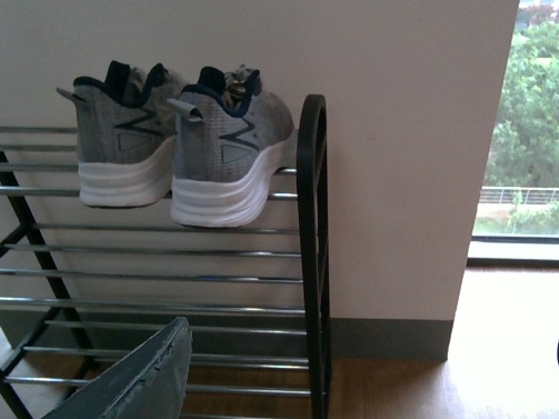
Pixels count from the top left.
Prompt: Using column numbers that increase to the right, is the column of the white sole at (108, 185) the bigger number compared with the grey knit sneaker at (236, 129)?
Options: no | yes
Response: no

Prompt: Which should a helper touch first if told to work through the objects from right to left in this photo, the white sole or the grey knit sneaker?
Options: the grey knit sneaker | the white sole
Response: the grey knit sneaker

